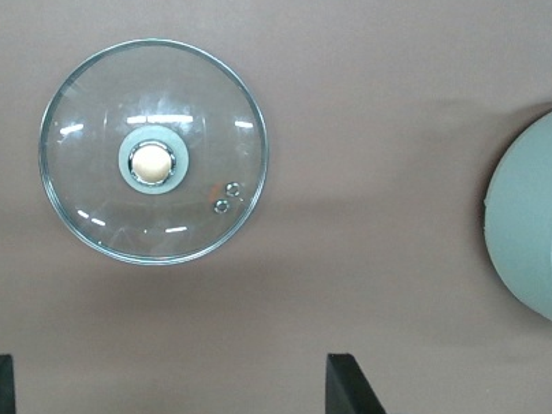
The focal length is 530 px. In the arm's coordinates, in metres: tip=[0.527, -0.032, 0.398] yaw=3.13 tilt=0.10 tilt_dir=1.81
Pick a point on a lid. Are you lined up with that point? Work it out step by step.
Lid: pixel (153, 138)
Going straight down, the gripper lands at: (185, 160)
Gap right in the picture ≈ -0.031 m
Gap up in the picture ≈ 0.023 m
Picture right, in the arm's axes = (cos(yaw), sin(yaw)) = (cos(3.13), sin(3.13)) = (-1.000, 0.012)
Picture up, in the arm's axes = (-sin(yaw), cos(yaw)) = (-0.012, -1.000)
Move = gap right × picture right + gap up × picture up = -0.031 × (-1.000, 0.012) + 0.023 × (-0.012, -1.000) = (0.031, -0.023) m
Goal = tip + move = (0.527, -0.032) + (0.031, -0.023) = (0.558, -0.055) m
Distance to move = √(0.031² + (-0.023)²) = 0.039 m
Lined up (within 0.02 m)? 0.039 ≥ 0.02, so no
